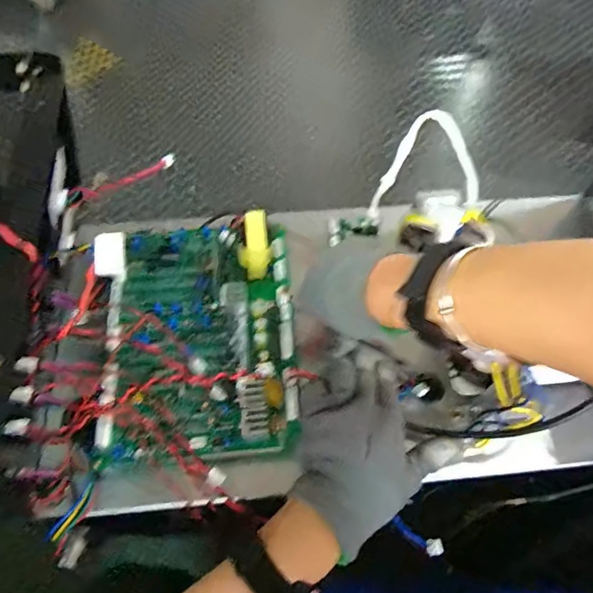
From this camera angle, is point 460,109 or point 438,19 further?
point 438,19

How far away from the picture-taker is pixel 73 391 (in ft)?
1.240

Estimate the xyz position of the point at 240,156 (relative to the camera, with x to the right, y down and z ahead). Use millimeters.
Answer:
(-140, -347, 1177)

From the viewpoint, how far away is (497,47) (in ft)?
4.710

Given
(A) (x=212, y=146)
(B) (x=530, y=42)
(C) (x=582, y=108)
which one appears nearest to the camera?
(A) (x=212, y=146)

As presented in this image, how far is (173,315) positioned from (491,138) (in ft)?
3.761

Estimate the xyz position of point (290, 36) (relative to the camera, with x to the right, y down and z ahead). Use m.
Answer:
(-0.023, -1.125, 2.074)

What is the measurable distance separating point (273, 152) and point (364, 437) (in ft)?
3.173

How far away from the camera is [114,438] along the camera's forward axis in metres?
0.386

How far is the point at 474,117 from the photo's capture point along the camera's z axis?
51.42 inches

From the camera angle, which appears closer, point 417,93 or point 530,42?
point 417,93

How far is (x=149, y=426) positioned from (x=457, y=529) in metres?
0.334

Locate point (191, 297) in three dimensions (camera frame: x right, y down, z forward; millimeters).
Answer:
(-102, 1, 454)

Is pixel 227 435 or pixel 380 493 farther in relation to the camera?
pixel 227 435

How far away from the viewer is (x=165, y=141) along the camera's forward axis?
1.198 metres

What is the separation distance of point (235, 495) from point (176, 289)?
200mm

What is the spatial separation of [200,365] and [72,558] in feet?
0.664

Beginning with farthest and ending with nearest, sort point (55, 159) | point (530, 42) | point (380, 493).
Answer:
point (530, 42) → point (55, 159) → point (380, 493)

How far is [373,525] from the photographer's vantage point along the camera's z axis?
323 millimetres

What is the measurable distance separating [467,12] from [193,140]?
102.6 centimetres

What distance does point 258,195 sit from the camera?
1.138 meters

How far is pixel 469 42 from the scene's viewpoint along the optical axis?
145.1 centimetres

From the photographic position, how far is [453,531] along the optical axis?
1.553 feet
